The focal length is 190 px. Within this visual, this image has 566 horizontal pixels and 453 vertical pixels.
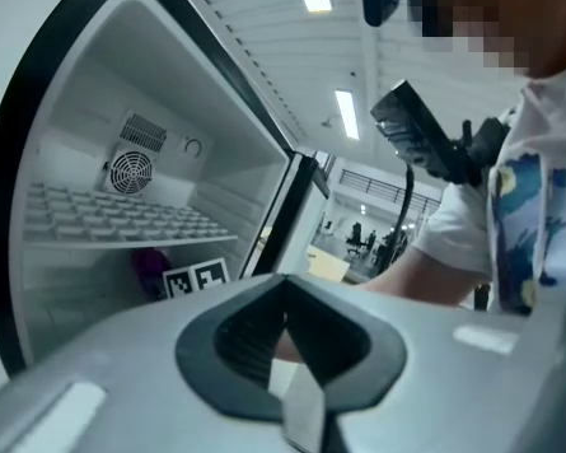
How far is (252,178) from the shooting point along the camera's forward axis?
14.53 inches

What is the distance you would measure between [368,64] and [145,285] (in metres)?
2.107

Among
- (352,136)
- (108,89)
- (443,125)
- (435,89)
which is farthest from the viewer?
(352,136)

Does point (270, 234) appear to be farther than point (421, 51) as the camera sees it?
No

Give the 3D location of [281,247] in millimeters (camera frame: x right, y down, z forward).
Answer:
(-2, 42, 390)

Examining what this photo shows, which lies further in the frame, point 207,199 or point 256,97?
point 207,199

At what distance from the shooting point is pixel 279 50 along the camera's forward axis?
167.7 cm

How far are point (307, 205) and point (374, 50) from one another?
1.746 meters

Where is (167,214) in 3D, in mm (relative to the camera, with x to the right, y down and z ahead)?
(-201, -15, 307)

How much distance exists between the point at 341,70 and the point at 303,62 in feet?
1.602

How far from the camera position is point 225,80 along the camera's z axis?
13.8 centimetres

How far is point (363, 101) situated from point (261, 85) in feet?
5.164

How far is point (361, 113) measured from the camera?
2388mm

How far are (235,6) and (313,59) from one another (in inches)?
41.34

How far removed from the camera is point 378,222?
428.5 cm

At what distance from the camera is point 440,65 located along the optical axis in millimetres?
1032

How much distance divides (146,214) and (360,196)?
4.682 metres

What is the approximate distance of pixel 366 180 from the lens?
4360mm

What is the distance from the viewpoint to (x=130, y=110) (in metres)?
0.217

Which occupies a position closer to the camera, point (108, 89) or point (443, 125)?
point (108, 89)

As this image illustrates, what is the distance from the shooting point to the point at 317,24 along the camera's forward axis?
115.6 centimetres

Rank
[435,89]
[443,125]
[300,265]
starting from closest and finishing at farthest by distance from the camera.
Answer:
[300,265], [435,89], [443,125]

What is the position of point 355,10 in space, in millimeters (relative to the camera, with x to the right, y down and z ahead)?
(610, -1663, 878)
